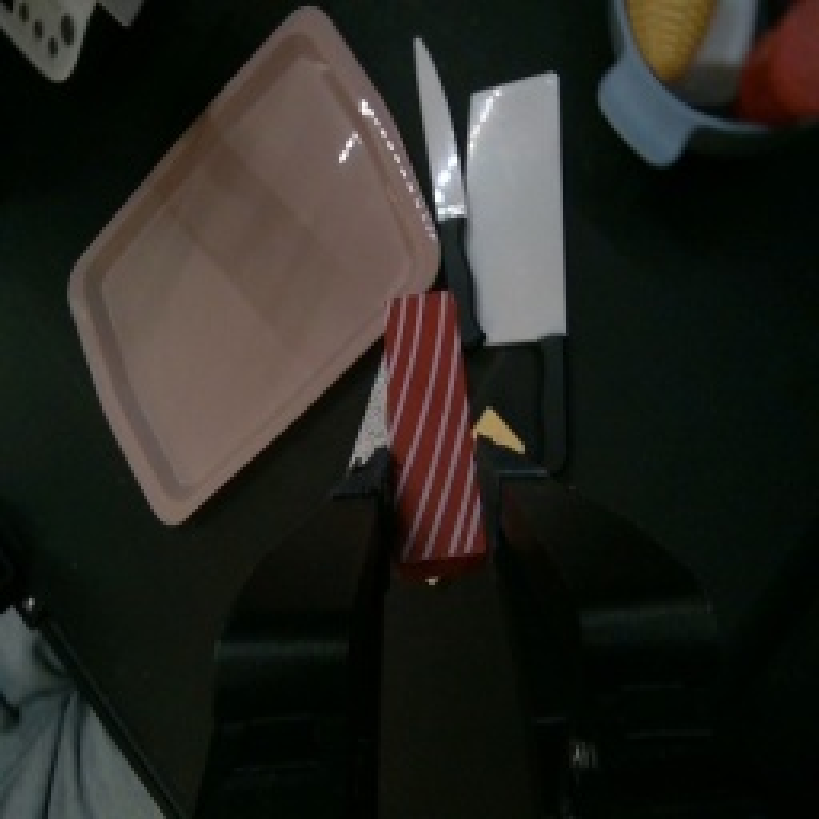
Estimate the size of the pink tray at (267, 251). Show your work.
True size ~ 22.5 cm
Opposite edges: (103, 407), (390, 119)
Apparent size = sqrt((390 - 103)**2 + (407 - 119)**2) = 407 px
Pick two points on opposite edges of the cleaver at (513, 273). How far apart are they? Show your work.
True size ~ 4.4 cm
Opposite edges: (475, 275), (565, 272)
Apparent size = sqrt((565 - 475)**2 + (275 - 272)**2) = 90 px
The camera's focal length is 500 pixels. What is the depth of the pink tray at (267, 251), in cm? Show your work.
Distance = focal length * true size / apparent size = 500 * 22.5 / 407 = 27.6 cm
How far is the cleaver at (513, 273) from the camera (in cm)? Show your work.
Distance = focal length * true size / apparent size = 500 * 4.4 / 90 = 24.4 cm
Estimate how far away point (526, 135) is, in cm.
25.2
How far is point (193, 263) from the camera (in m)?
0.31
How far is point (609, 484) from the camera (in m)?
0.24
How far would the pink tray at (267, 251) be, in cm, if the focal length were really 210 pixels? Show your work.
Distance = focal length * true size / apparent size = 210 * 22.5 / 407 = 11.6 cm
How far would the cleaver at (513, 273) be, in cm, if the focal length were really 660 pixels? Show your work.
Distance = focal length * true size / apparent size = 660 * 4.4 / 90 = 32.3 cm
